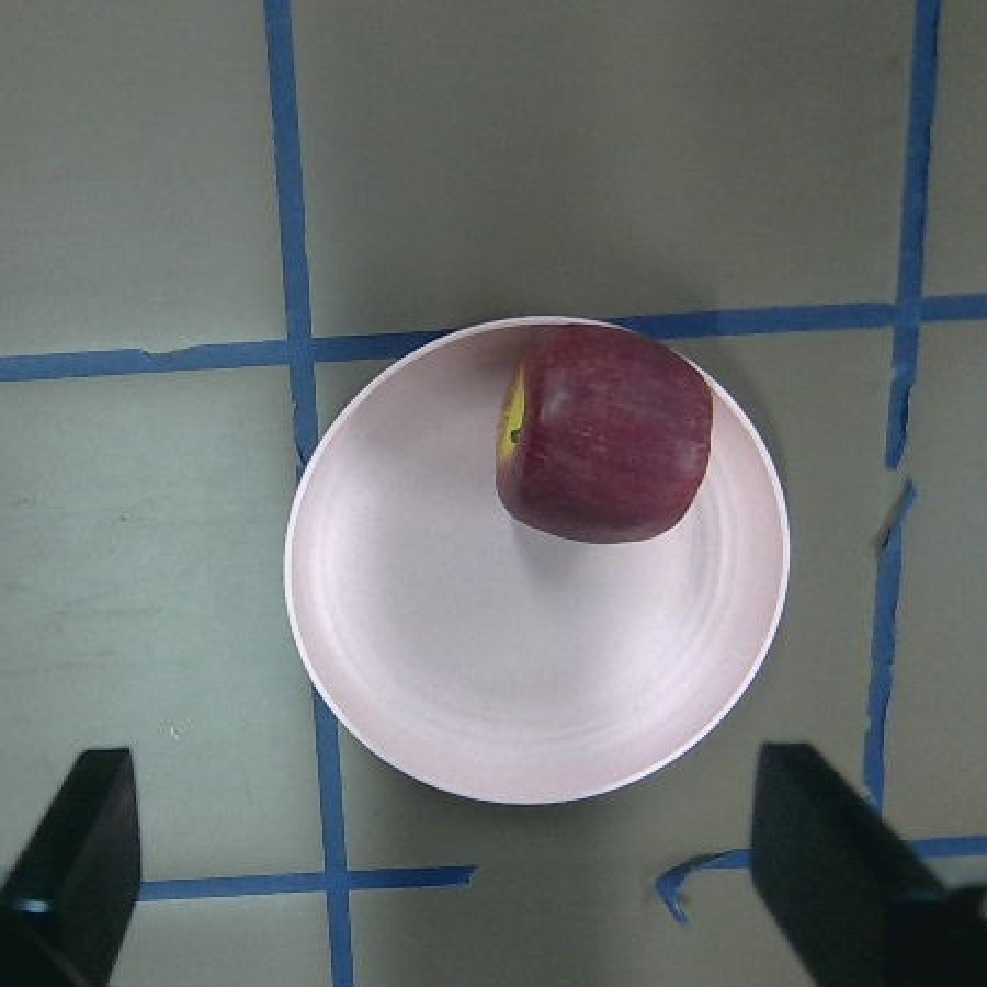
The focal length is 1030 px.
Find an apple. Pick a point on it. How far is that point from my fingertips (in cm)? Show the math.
Where the fingertips would meet: pixel (443, 771), depth ≈ 15.9 cm
Apple: pixel (606, 411), depth ≈ 33.7 cm
Ahead = object depth - fingertip depth = 33.7 - 15.9 = 17.8 cm
Right of the fingertips ≈ 6.6 cm
Down from the fingertips ≈ -7.5 cm
Distance = √(ahead² + right² + down²) = √(17.8² + 6.6² + (-7.5)²) = 20.4 cm
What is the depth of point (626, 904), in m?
0.469
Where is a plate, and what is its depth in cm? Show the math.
Location: (514, 663)
Opposite edges: (286, 560), (788, 560)
Size in pixels = 788 - 286 = 502 px
Actual size ≈ 19.7 cm
Distance = focal length × actual size / size in pixels = 1030 × 19.7 / 502 = 40.4 cm
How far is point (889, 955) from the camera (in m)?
0.106
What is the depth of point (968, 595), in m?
0.433
